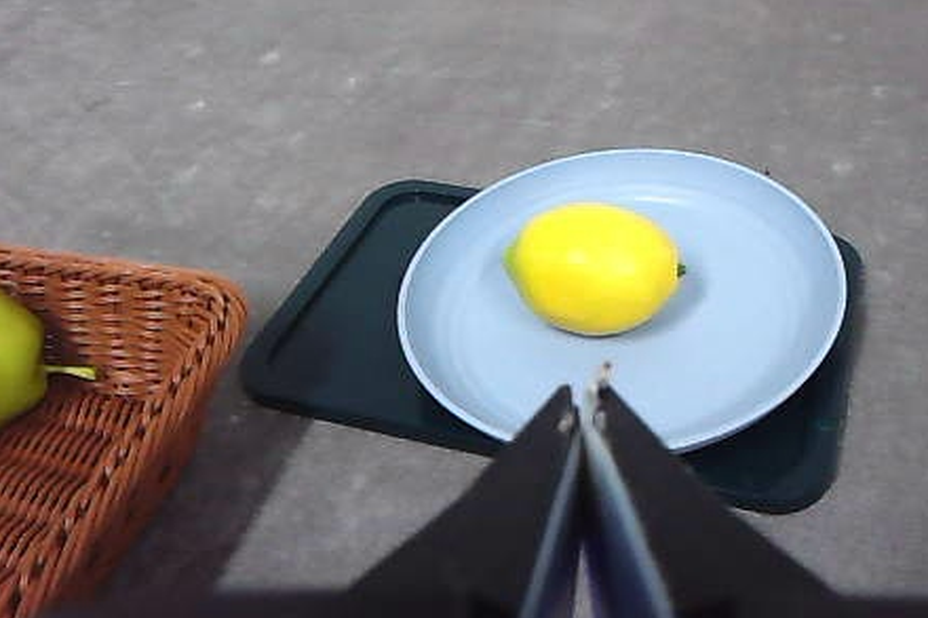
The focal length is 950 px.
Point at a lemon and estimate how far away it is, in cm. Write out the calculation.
Position in the image: (593, 266)
Endpoints: (542, 214), (648, 320)
Apparent span = √((648 − 542)² + (320 − 214)²) = 150 px
Real span ≈ 6.5 cm
Distance = focal length × real span ÷ apparent span = 950 × 6.5 ÷ 150 = 41.2 cm
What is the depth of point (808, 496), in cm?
36.1
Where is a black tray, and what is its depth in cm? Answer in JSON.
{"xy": [325, 357], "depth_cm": 43.9}
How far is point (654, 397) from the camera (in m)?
0.399
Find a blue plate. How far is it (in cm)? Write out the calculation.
Position in the image: (747, 325)
Endpoints: (403, 281), (843, 312)
Apparent span = √((843 − 403)² + (312 − 281)²) = 441 px
Real span ≈ 19.5 cm
Distance = focal length × real span ÷ apparent span = 950 × 19.5 ÷ 441 = 42.0 cm
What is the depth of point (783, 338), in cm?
41.1
